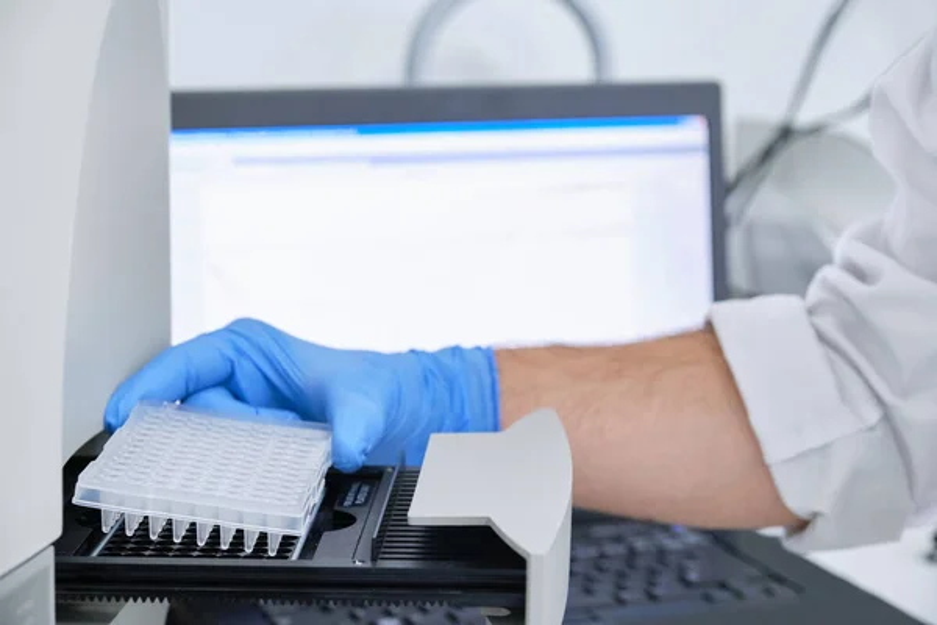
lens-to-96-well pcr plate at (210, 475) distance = 21 inches
